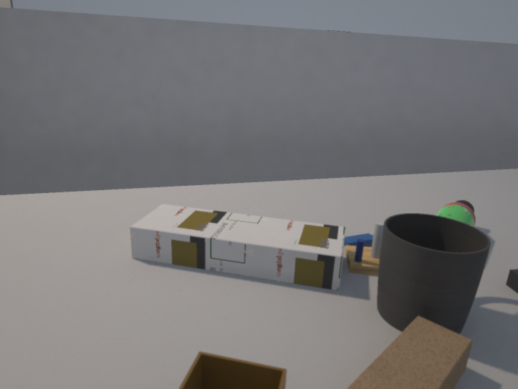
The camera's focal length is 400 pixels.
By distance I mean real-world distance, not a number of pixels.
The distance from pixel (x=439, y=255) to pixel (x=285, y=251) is 14.4 centimeters.
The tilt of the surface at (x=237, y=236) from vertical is 90 deg.
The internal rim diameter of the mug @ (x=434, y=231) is 7.9 centimeters.
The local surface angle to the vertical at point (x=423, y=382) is 90 deg.
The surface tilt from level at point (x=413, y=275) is 88 deg.
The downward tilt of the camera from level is 19 deg.
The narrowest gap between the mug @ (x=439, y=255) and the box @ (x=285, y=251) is 3.4 centimeters.
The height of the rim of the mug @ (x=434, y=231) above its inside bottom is 7.9 centimeters.
